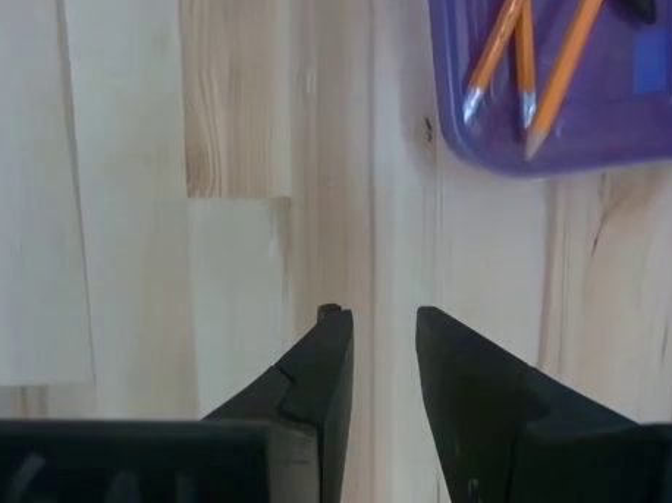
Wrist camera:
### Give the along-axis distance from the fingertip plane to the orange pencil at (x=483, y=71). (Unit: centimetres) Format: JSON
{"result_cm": 10.7}

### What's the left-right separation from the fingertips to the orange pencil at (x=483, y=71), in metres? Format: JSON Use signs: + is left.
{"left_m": -0.046}

